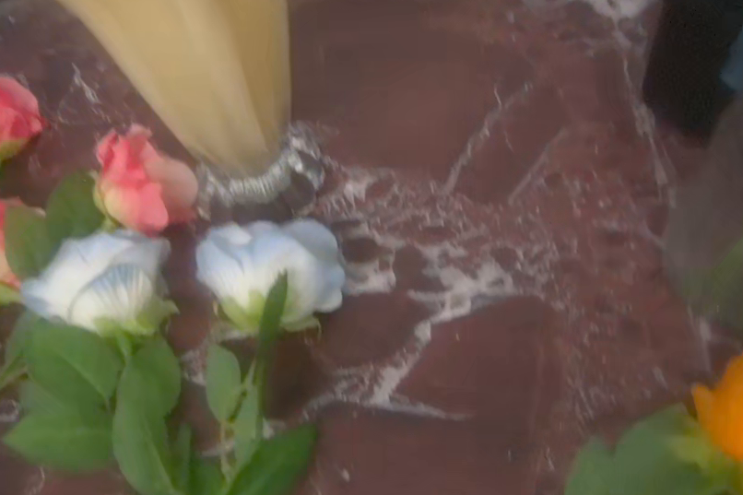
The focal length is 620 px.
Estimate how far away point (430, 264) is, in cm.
38.7
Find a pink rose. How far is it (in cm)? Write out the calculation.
Pixel: (147, 188)
Opposite edges: (111, 216), (166, 157)
Apparent size = √((166 - 111)² + (216 - 157)²) = 81 px
True size ≈ 5.2 cm
Depth = focal length × true size / apparent size = 620 × 5.2 / 81 = 39.8 cm
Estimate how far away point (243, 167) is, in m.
0.386
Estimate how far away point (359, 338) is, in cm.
37.2
